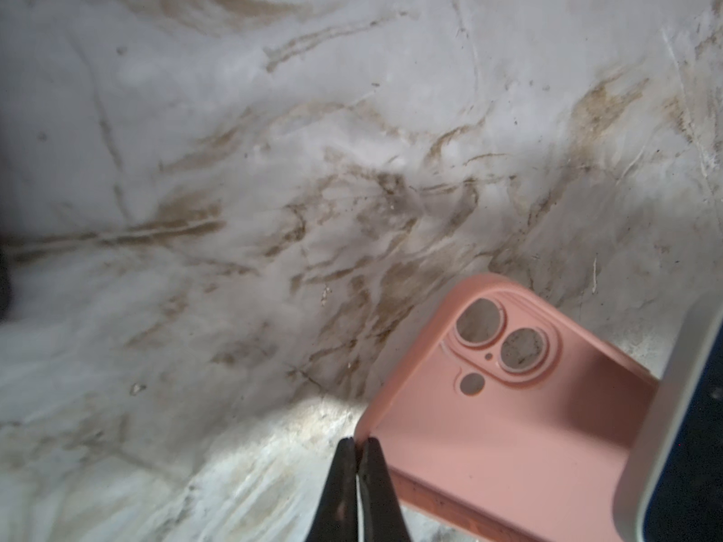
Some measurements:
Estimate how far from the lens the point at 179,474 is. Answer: 10.0 cm
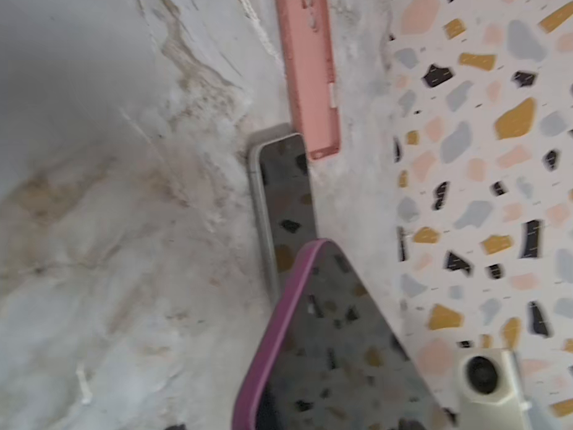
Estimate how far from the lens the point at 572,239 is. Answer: 55.9 cm
